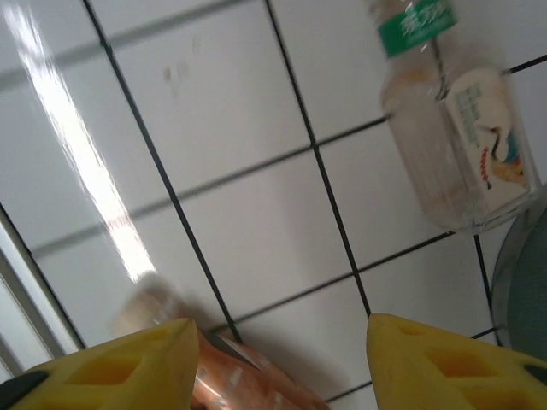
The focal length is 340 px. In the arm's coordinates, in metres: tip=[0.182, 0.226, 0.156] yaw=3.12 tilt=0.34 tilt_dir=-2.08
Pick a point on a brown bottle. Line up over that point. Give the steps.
Brown bottle: at (244, 389)
Spot straight below the gripper: (244, 225)
Offset right in the image ≈ -0.007 m
Offset up in the image ≈ -0.094 m
Image right, in the arm's axes = (cos(yaw), sin(yaw)) = (cos(3.12), sin(3.12)) = (-1.000, 0.022)
Image up, in the arm's axes = (-sin(yaw), cos(yaw)) = (-0.022, -1.000)
Move = offset right × image right + offset up × image up = -0.007 × (-1.000, 0.022) + (-0.094) × (-0.022, -1.000) = (0.009, 0.094) m
Target = tip + move = (0.182, 0.226) + (0.009, 0.094) = (0.191, 0.320) m
Length of the move = √(0.009² + 0.094²) = 0.094 m
Lined up before moving (within 0.02 m)? 0.094 ≥ 0.02, so no
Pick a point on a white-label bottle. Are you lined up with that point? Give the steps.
White-label bottle: at (456, 145)
Spot straight below the gripper: (244, 225)
Offset right in the image ≈ 0.113 m
Offset up in the image ≈ 0.051 m
Image right, in the arm's axes = (cos(yaw), sin(yaw)) = (cos(3.12), sin(3.12)) = (-1.000, 0.022)
Image up, in the arm's axes = (-sin(yaw), cos(yaw)) = (-0.022, -1.000)
Move = offset right × image right + offset up × image up = 0.113 × (-1.000, 0.022) + 0.051 × (-0.022, -1.000) = (-0.114, -0.049) m
Target = tip + move = (0.182, 0.226) + (-0.114, -0.049) = (0.068, 0.177) m
Length of the move = √((-0.114)² + (-0.049)²) = 0.124 m
Lined up (within 0.02 m)? 0.124 ≥ 0.02, so no
